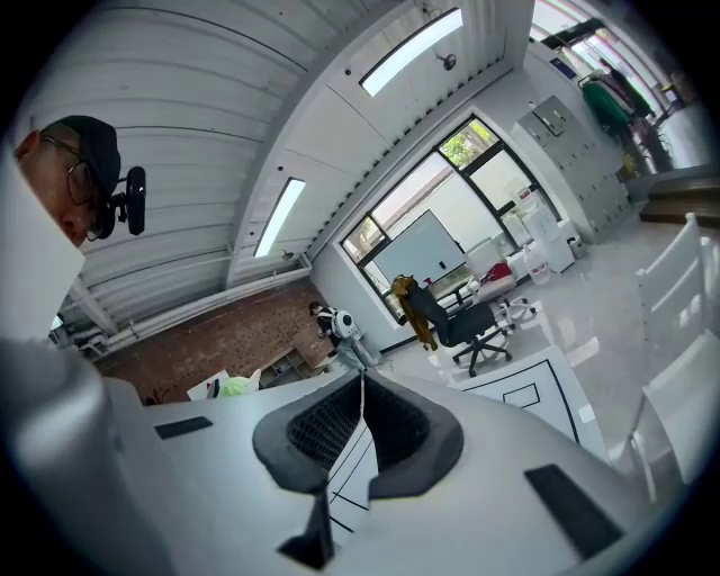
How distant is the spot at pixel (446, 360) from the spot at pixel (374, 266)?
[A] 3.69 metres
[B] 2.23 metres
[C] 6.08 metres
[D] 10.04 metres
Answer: B
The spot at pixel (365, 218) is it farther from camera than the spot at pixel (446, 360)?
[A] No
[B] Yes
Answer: B
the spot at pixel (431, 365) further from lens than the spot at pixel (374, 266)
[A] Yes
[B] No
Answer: B
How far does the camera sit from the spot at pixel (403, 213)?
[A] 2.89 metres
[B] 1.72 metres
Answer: A
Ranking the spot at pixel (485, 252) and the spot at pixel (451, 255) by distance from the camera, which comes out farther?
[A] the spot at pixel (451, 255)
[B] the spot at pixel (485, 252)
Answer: A
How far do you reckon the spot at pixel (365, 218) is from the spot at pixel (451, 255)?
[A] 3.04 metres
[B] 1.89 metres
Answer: B
